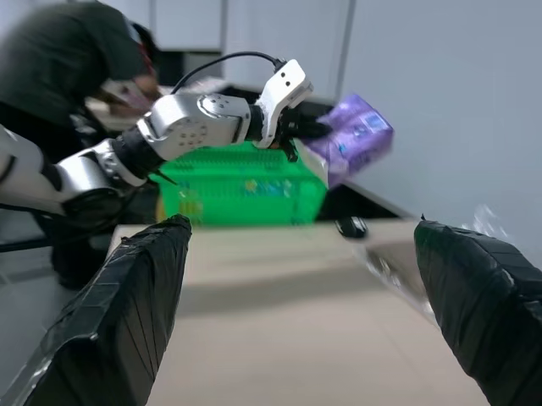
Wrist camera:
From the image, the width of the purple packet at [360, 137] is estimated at 4.5 in.
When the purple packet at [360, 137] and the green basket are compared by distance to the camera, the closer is the purple packet.
